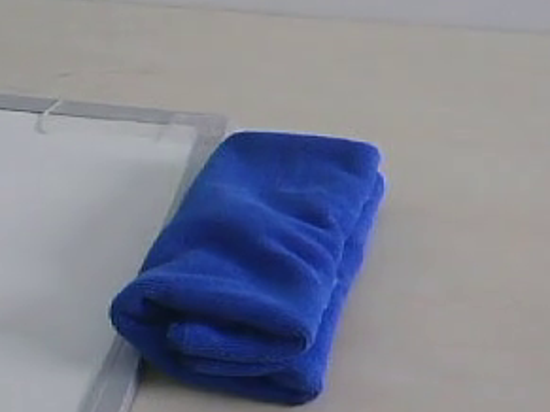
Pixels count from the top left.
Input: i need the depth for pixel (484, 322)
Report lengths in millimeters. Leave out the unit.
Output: 400
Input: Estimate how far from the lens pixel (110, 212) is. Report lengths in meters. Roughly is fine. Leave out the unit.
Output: 0.46
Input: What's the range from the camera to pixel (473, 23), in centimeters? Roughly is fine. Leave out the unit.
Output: 65
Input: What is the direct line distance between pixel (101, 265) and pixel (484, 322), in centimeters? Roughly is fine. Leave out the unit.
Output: 17
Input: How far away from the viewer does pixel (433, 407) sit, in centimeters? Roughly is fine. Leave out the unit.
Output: 36
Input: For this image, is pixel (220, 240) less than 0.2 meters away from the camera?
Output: No
